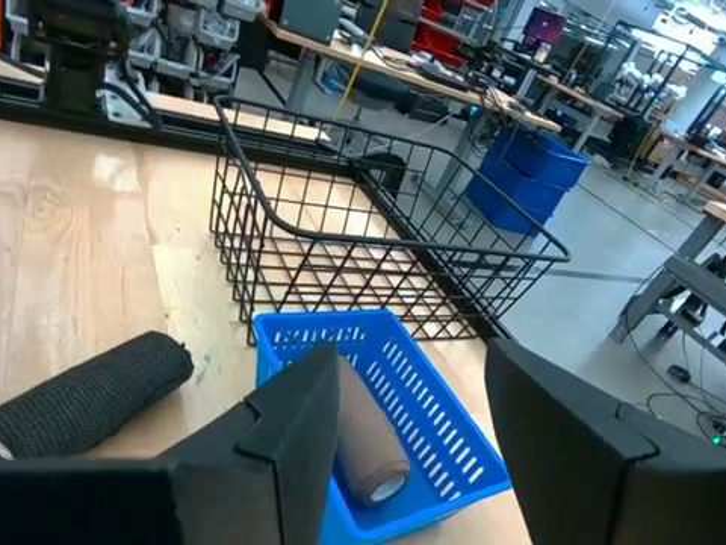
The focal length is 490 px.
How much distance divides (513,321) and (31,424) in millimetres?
2087

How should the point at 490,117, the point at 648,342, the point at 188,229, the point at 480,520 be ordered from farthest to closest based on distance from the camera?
1. the point at 490,117
2. the point at 648,342
3. the point at 188,229
4. the point at 480,520

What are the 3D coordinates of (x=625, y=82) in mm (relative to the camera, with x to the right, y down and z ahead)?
(2482, -1796, 4573)

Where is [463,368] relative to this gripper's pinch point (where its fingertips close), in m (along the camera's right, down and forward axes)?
(0.082, 0.069, 0.339)

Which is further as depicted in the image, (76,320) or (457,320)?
(457,320)

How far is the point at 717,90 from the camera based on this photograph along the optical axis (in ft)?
13.935

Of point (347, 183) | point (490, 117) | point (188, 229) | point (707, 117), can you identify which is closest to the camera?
point (188, 229)

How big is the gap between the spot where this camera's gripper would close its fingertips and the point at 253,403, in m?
0.045

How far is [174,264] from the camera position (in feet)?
1.365

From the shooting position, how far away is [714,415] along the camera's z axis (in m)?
2.088

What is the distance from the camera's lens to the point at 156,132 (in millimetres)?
570

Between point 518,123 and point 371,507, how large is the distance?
300.3cm

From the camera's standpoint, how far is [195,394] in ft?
1.043

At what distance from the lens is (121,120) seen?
551 mm

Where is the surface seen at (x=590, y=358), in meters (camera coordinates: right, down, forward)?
(1.001, 0.376, 2.133)

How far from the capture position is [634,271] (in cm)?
317.6

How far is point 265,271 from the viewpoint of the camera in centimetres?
45.6

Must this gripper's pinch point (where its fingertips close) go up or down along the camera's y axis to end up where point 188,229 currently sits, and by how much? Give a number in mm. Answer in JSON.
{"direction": "up", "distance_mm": 60}

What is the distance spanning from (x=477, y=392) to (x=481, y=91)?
8.216 feet

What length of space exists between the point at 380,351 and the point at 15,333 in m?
0.242

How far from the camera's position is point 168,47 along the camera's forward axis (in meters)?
1.991

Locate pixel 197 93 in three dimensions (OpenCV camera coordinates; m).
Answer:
(-0.701, -0.759, 2.059)

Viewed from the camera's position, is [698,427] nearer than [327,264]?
No

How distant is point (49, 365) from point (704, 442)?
1.090ft

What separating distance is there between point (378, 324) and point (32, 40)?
45.5 centimetres

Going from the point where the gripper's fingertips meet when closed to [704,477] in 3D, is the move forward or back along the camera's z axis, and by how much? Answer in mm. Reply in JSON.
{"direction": "back", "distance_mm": 63}
